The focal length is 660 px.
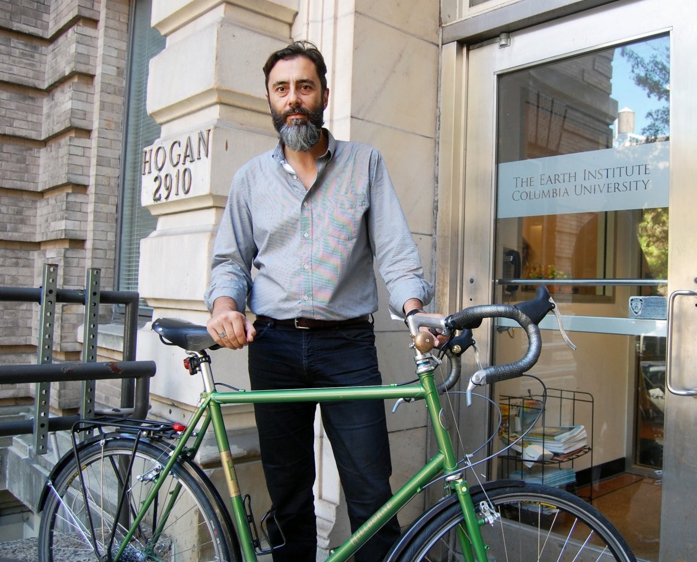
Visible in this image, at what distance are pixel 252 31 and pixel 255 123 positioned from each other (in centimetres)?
46

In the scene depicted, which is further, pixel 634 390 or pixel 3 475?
pixel 3 475

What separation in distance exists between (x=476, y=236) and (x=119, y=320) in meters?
3.58

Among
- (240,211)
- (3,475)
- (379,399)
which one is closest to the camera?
(379,399)

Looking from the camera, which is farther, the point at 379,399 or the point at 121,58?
the point at 121,58

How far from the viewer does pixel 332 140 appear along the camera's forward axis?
2413 millimetres

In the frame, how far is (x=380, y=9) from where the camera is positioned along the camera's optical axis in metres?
3.29

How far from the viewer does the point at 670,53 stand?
2711 mm

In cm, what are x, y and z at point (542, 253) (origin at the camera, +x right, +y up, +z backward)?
(94, 14, -319)

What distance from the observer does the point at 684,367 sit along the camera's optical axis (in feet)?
8.44

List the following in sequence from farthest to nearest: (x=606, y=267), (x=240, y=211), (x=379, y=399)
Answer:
(x=606, y=267) > (x=240, y=211) > (x=379, y=399)

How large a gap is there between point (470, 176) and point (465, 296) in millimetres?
635

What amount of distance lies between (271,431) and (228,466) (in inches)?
7.7

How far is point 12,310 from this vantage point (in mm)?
6189

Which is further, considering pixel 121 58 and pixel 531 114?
pixel 121 58

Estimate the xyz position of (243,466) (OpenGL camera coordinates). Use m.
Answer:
(-0.53, -0.94, -3.30)

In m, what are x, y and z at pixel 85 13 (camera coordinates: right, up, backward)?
(-2.30, 2.34, -5.73)

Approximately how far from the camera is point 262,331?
2346 mm

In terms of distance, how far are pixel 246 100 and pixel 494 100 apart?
129cm

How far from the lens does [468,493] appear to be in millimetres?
1797

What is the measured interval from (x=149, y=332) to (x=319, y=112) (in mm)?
2016

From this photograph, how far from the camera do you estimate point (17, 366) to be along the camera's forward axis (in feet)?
8.21

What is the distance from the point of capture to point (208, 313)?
3374mm
